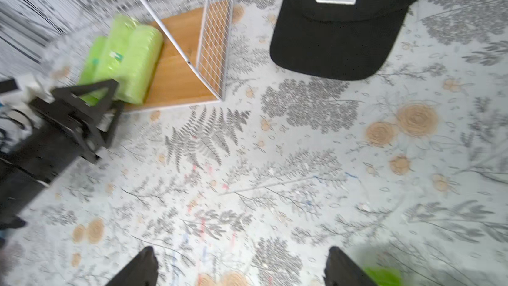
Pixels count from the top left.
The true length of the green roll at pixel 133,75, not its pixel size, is 14.0cm.
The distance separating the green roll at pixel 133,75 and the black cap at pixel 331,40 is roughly 32.4cm.
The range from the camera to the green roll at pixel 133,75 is 36.1cm.
